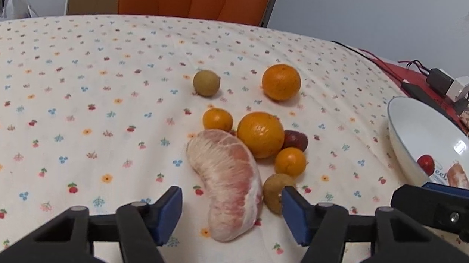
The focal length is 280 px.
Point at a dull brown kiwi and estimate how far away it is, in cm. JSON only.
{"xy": [273, 187], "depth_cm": 18.7}
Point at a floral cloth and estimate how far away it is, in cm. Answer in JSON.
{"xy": [59, 113], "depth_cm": 21.0}
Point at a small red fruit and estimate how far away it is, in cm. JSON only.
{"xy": [426, 162], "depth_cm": 25.4}
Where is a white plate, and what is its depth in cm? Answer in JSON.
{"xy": [420, 132], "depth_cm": 33.3}
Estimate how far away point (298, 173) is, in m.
0.214
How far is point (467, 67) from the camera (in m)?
0.670
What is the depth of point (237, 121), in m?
0.264
